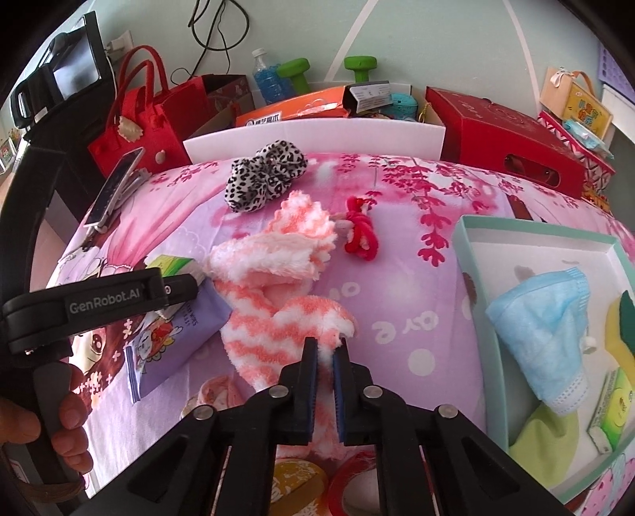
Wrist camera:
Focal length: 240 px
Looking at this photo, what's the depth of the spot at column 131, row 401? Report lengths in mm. Roughly 134 mm
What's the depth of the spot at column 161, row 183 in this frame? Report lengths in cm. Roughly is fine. Roughly 31 cm
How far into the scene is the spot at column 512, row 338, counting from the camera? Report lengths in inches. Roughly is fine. Roughly 4 in
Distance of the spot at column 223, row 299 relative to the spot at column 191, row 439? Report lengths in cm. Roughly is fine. Roughly 11 cm
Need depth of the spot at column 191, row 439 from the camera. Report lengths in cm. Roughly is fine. Roughly 5 cm
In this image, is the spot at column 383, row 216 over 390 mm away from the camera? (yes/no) No
